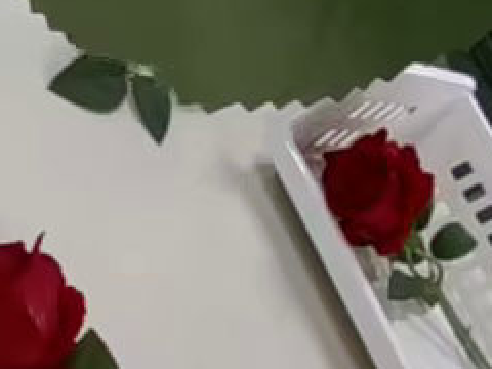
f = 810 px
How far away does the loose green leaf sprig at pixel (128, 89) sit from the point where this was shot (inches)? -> 23.0
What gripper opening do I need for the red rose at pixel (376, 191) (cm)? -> 8.1
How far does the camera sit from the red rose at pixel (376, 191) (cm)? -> 61.0
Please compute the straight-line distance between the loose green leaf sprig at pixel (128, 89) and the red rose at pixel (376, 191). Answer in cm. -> 20.3
